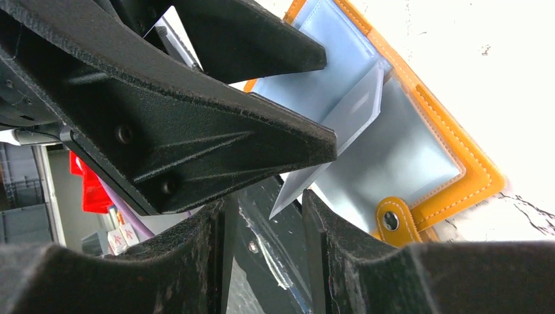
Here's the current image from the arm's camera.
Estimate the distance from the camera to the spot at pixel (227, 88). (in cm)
9.9

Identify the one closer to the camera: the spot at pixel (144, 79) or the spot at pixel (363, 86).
spot at pixel (144, 79)

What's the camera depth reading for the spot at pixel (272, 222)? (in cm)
25.3

